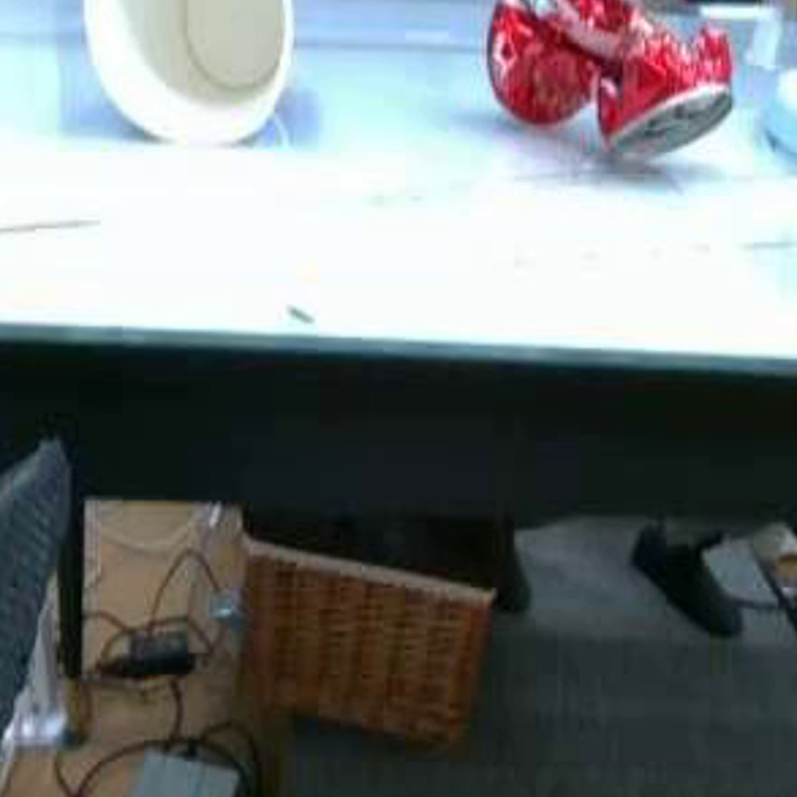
real length of the wicker basket, in millimeters? Answer: approximately 283 mm
